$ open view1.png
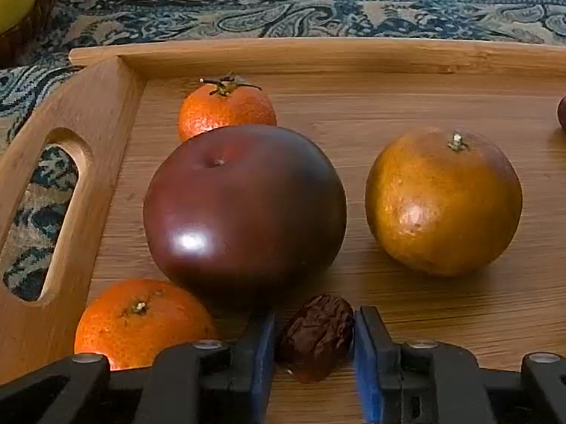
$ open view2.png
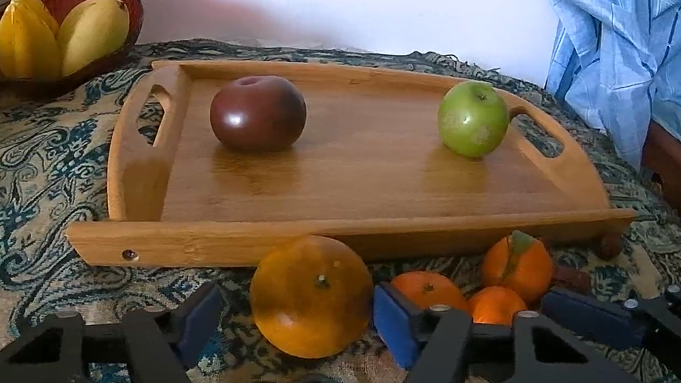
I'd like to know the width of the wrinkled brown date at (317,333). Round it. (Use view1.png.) ~0.03m
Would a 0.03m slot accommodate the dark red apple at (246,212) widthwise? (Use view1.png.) nope
